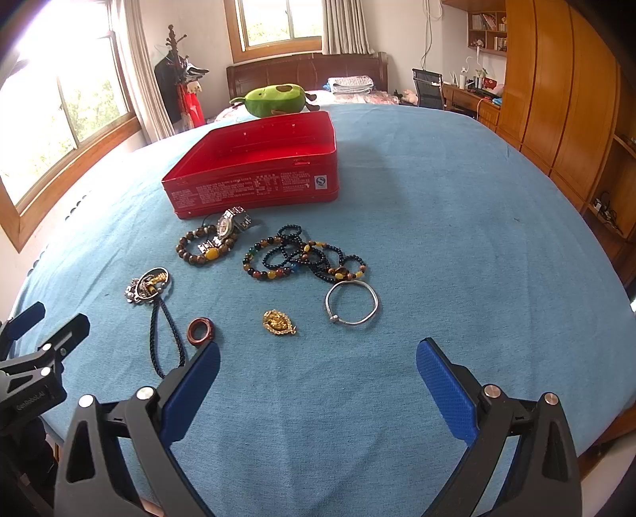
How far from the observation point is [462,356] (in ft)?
0.570

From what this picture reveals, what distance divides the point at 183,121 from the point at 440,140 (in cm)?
248.1

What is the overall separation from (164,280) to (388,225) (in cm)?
27.4

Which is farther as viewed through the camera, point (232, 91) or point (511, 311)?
point (232, 91)

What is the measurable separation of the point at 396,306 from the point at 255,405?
0.481ft

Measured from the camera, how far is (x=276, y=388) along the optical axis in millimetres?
174

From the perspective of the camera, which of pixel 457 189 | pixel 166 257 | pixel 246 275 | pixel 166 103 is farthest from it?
pixel 166 103

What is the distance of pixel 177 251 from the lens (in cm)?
27.2

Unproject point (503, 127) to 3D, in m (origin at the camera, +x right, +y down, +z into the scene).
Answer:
(1.547, -1.206, 1.322)

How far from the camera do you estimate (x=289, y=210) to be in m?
0.307

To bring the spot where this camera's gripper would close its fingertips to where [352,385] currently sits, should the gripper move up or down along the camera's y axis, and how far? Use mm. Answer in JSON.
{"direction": "down", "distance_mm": 51}

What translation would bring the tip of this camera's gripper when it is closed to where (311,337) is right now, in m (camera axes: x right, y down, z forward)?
(-0.006, 0.018, 0.070)

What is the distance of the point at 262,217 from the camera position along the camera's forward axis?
0.999ft

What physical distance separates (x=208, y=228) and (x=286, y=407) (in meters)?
0.232

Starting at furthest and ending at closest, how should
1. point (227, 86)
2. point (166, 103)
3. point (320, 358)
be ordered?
point (227, 86) → point (166, 103) → point (320, 358)

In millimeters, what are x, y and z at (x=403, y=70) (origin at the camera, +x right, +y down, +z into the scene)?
(984, -2311, 1980)

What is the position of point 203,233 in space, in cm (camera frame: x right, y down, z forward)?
(-14.8, -5.0, 29.1)

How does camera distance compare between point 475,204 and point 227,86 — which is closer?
point 475,204

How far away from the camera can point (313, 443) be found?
0.477 ft

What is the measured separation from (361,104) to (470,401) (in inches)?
33.65

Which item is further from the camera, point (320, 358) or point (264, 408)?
point (320, 358)

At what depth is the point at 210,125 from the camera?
0.714 metres

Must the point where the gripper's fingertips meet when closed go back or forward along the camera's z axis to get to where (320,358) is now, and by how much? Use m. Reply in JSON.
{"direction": "forward", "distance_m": 0.058}

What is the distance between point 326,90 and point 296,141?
2.275 metres

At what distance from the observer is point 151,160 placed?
0.569 meters

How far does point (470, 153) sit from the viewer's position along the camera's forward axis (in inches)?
16.35

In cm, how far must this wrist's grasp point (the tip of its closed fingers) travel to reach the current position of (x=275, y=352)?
7.9
